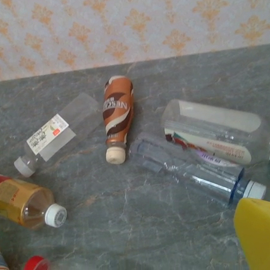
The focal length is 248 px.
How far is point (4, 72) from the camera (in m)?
0.774
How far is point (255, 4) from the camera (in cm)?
43.1
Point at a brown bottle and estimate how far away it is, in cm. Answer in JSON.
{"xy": [118, 114], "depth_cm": 43.1}
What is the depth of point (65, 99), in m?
0.598
